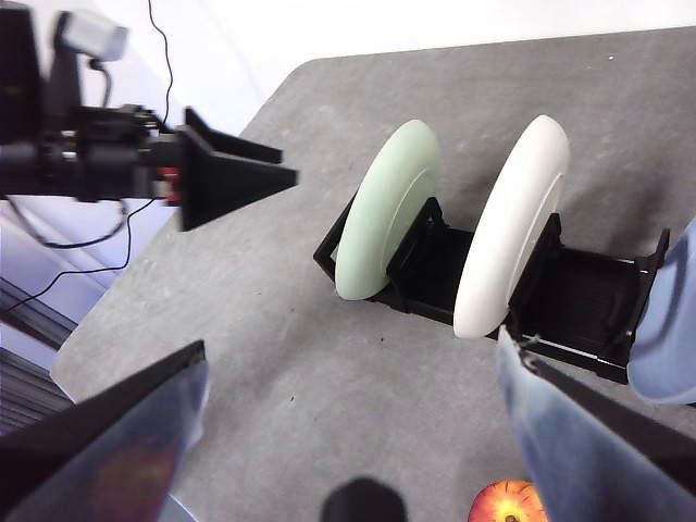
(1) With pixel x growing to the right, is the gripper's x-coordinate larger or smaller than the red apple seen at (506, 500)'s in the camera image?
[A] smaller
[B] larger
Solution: [A] smaller
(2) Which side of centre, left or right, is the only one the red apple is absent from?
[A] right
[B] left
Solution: [B] left
